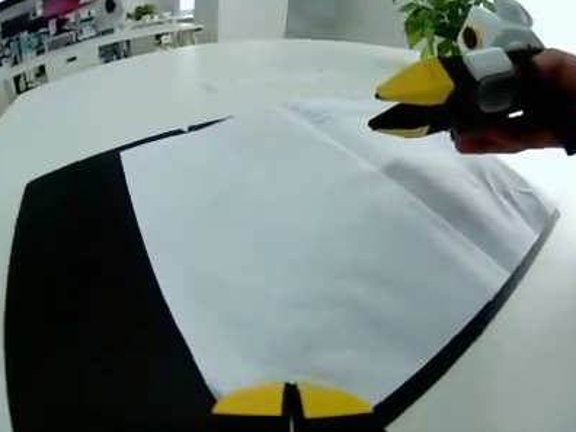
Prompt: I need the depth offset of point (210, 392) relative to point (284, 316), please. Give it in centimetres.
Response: -3.1 cm

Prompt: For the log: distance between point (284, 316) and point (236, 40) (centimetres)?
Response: 294.6 cm

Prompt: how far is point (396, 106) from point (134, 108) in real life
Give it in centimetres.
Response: 34.8 cm

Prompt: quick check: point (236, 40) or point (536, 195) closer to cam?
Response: point (536, 195)

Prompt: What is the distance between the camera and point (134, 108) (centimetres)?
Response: 37.7 cm

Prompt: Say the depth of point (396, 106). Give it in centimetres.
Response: 20.9 cm

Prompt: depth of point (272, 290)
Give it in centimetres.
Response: 15.5 cm

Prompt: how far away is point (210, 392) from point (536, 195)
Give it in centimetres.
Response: 33.8 cm

